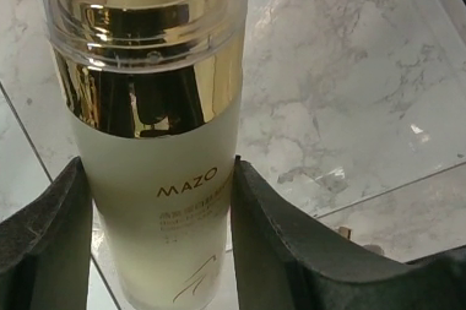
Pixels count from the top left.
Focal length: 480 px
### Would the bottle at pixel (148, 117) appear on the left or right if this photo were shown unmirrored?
left

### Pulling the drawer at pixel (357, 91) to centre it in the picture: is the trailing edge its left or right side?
right

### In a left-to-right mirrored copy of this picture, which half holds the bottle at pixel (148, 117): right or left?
right

